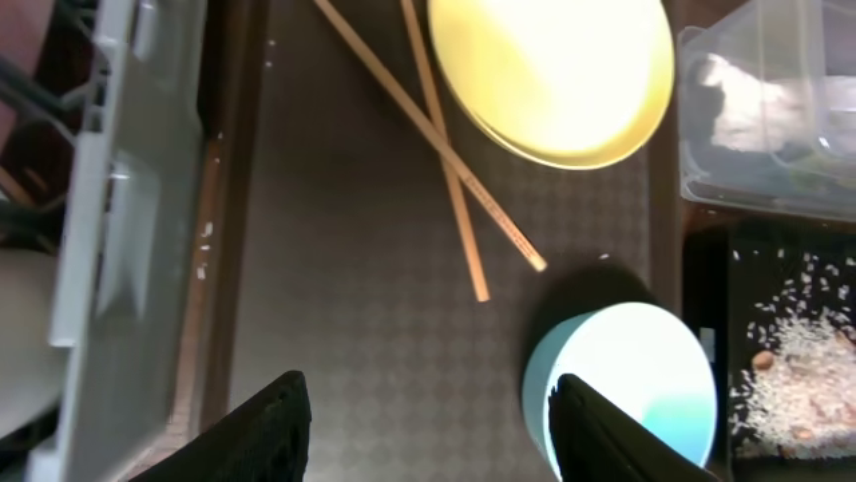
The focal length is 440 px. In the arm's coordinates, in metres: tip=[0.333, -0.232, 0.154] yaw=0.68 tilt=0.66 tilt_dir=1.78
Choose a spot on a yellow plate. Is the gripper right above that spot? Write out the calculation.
Yellow plate: pixel (557, 66)
Where the gripper would land: (336, 333)
Offset right in the picture ≈ 0.144 m
Offset up in the picture ≈ 0.180 m
Picture right, in the arm's axes = (cos(yaw), sin(yaw)) = (cos(0.68), sin(0.68)) = (0.778, 0.629)
Picture up, in the arm's axes = (-sin(yaw), cos(yaw)) = (-0.629, 0.778)
Move = offset right · picture right + offset up · picture up = 0.144 · (0.778, 0.629) + 0.180 · (-0.629, 0.778) = (-0.001, 0.231) m
Target = tip + move = (0.333, -0.232) + (-0.001, 0.231) = (0.332, -0.001) m
Length of the move = √((-0.001)² + 0.231²) = 0.231 m
Lined up (within 0.02 m)? 0.231 ≥ 0.02, so no
